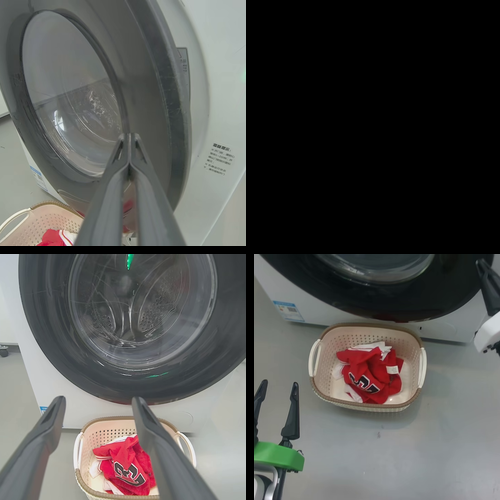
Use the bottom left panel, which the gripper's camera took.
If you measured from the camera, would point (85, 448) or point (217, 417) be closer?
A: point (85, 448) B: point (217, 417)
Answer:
A: point (85, 448)
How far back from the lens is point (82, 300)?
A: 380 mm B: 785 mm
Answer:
A: 380 mm
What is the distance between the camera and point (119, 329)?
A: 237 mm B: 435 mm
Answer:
B: 435 mm
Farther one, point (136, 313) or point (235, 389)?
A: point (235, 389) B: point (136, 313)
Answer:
A: point (235, 389)
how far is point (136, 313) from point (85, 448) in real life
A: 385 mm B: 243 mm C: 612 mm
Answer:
A: 385 mm
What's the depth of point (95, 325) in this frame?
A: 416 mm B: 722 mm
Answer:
A: 416 mm
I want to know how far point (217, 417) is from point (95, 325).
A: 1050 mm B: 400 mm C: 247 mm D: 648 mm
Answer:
D: 648 mm
